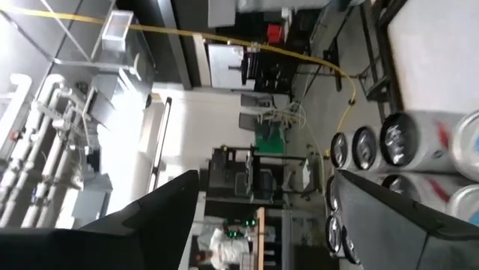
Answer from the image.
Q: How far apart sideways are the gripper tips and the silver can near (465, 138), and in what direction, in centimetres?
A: Just about 16.1 cm to the right.
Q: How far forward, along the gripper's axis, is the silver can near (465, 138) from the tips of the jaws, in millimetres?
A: 77 mm ahead.
